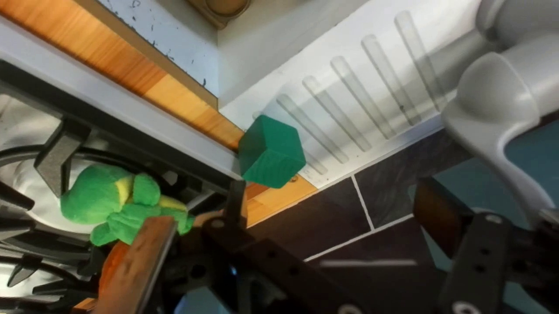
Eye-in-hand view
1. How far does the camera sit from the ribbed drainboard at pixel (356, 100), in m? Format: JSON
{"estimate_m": 0.190}
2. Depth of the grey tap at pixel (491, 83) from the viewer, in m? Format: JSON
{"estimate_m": 0.126}
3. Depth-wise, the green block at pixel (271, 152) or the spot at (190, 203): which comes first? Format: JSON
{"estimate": "green block at pixel (271, 152)"}
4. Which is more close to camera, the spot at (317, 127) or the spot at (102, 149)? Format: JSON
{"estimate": "spot at (102, 149)"}
